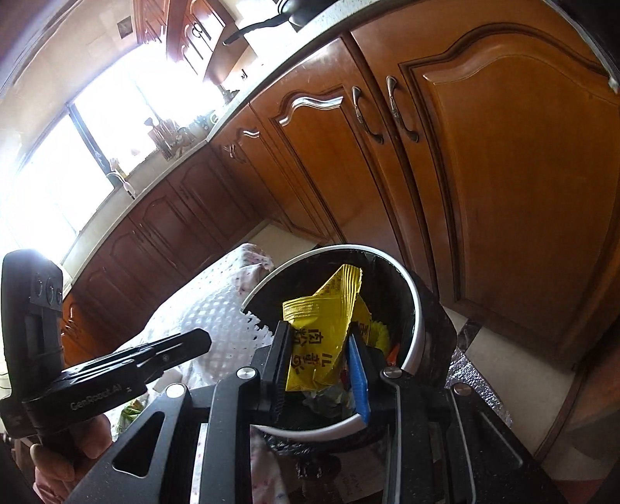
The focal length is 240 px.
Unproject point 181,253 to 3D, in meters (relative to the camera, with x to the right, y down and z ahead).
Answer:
(-0.894, -0.083, 1.431)

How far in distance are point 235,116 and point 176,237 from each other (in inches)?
38.71

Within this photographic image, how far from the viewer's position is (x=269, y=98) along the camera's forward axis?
0.484 m

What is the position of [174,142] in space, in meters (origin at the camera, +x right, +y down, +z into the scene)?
(-1.064, -0.935, 1.400)

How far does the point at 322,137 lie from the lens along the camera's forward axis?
482 millimetres

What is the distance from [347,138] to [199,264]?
4.652 feet

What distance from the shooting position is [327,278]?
0.284m

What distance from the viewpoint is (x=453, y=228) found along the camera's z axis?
39.0cm

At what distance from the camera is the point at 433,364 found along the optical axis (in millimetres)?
162

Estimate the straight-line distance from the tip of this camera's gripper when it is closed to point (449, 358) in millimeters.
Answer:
130

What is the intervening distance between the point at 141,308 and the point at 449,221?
1817 mm

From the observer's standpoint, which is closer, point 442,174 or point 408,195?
point 442,174

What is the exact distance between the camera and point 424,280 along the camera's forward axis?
0.586 meters

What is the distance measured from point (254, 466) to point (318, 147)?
23.55 inches

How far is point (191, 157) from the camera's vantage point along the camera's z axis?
1249 mm

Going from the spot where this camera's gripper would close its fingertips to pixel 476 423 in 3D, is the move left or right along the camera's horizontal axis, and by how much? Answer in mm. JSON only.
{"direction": "right", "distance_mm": 53}

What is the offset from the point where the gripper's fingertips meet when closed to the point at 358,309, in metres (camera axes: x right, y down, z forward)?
(0.023, -0.013, -0.002)

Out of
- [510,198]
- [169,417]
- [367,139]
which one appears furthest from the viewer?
[367,139]

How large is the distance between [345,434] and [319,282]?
18.0 cm

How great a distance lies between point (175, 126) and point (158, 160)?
0.301 m

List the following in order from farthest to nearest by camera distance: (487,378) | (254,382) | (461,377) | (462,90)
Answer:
(487,378) → (461,377) → (462,90) → (254,382)

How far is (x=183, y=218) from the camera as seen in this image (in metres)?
1.365

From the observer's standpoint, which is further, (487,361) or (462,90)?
(487,361)

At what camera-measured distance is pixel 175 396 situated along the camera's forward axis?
0.202ft

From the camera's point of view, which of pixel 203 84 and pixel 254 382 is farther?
pixel 203 84

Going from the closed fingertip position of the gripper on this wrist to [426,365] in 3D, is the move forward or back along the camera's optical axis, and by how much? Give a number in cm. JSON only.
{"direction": "forward", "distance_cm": 2.9}

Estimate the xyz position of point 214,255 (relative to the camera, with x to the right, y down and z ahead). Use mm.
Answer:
(-697, -75, 1559)
